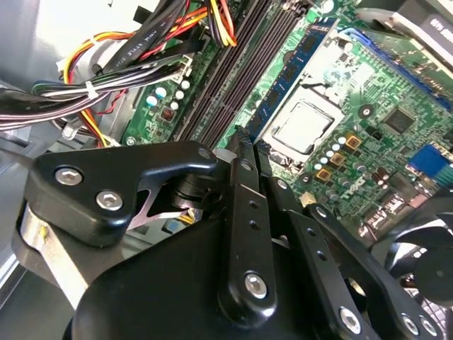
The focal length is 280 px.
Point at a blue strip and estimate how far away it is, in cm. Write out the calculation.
Location: (321, 27)
Edges: (249, 130), (327, 18)
Size in pixels = √((327 - 249)² + (130 - 18)²) = 136 px
Physical size ≈ 7.4 cm
Distance = focal length · physical size / size in pixels = 280 · 7.4 / 136 = 15.2 cm
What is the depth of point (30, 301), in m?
0.196
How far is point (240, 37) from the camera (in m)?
0.184
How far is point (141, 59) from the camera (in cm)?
14.5
